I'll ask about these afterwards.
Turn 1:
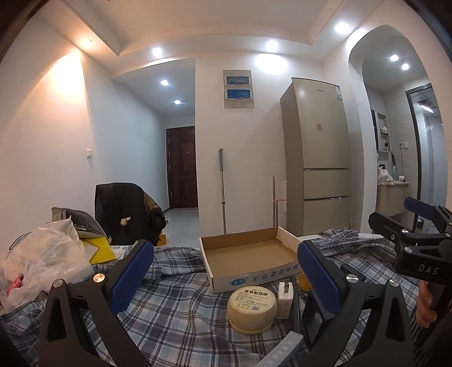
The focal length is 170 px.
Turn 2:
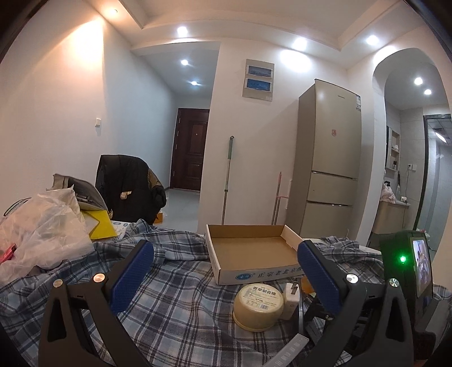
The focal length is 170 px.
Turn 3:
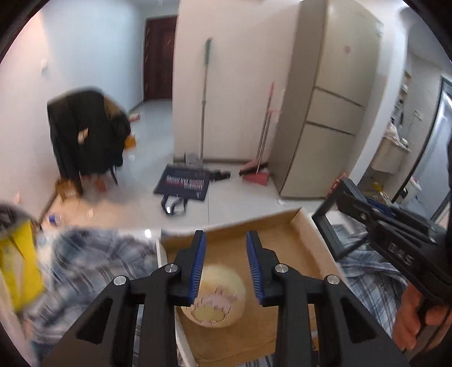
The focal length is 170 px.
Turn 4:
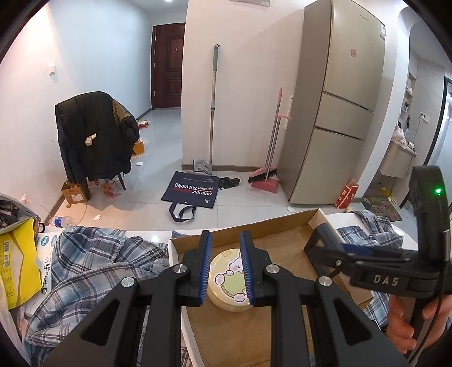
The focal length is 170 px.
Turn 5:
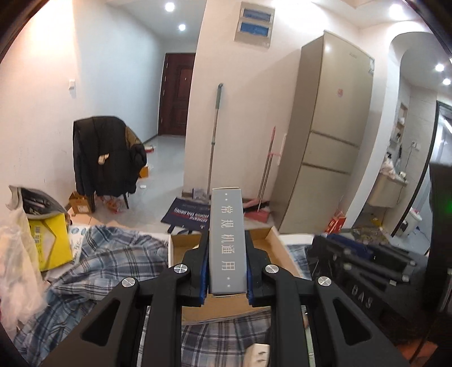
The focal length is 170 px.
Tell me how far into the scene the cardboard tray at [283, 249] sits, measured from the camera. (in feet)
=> 1.2ft
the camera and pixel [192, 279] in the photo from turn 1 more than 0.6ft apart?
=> yes
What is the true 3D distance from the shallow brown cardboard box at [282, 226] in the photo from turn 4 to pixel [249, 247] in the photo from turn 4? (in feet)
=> 0.6ft
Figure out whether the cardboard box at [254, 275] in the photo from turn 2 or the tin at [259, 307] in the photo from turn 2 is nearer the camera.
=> the tin
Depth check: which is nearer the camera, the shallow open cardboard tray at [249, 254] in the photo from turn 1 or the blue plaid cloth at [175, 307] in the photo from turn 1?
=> the blue plaid cloth
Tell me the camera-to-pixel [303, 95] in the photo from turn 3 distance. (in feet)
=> 3.3ft
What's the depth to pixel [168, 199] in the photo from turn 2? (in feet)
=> 11.4ft
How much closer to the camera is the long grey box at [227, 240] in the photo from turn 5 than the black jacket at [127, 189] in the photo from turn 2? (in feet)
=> 3.9ft
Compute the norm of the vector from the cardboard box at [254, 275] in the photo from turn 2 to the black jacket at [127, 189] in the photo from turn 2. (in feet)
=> 4.4ft
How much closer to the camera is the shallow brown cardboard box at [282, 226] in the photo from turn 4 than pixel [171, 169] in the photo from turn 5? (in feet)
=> 7.2ft
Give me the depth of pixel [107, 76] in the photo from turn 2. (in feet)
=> 4.4ft
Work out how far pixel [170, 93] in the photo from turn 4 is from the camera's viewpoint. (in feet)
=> 11.2ft
